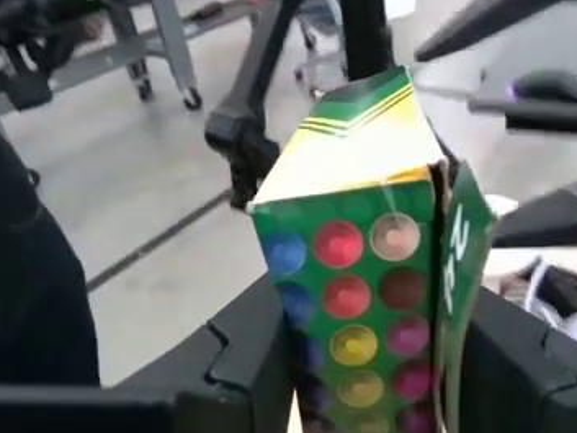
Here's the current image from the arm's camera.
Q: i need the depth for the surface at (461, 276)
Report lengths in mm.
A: 69 mm
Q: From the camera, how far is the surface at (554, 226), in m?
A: 0.198 m
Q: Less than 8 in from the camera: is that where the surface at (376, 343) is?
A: Yes
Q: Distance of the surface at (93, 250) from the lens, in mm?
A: 2390 mm
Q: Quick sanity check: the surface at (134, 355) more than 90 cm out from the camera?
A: Yes
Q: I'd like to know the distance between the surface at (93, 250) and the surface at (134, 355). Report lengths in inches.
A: 28.2 in
